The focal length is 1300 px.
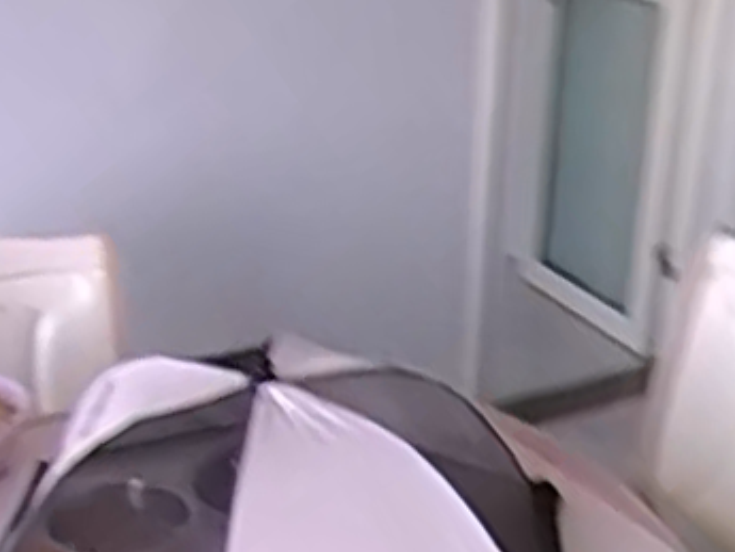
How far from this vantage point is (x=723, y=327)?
1.79 m

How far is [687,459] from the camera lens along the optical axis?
72.24 inches

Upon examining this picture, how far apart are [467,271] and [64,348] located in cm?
114.2

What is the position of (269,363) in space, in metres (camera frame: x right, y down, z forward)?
(-0.095, 0.085, 1.261)

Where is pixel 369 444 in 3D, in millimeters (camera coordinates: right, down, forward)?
(2, 155, 1199)

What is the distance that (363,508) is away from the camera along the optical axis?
1.16 m

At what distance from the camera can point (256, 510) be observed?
114.3 cm

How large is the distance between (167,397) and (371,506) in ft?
0.84

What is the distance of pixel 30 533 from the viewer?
1.28m

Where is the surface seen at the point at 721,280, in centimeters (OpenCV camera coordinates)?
(45.9, 1.0, 179.7)

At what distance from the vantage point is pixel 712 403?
1793 millimetres

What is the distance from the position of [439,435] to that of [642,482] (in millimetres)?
606

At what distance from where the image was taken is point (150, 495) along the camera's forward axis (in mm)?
1317

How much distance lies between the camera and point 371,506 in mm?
1162

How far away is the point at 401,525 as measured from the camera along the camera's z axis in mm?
1159

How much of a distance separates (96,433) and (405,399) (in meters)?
0.32
